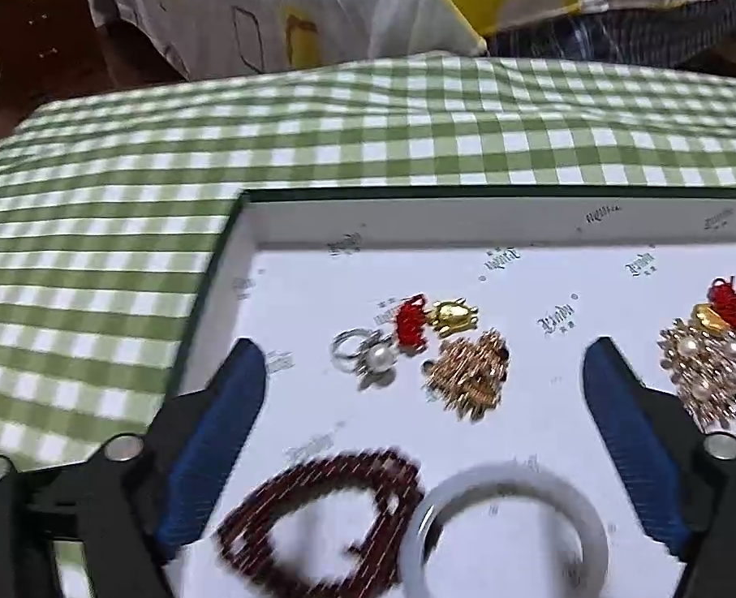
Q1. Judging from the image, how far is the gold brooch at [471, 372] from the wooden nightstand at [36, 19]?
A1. Roughly 204.9 centimeters

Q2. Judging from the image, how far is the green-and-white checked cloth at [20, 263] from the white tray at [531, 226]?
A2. Roughly 30.6 centimeters

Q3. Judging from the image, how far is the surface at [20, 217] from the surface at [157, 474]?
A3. Roughly 31.6 centimeters

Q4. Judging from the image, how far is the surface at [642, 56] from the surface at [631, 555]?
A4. Roughly 76.4 centimeters

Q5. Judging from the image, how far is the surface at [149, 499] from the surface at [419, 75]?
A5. Roughly 37.6 centimeters

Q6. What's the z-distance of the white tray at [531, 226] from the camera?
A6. Roughly 23.1 centimeters

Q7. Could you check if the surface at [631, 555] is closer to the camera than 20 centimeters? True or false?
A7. True

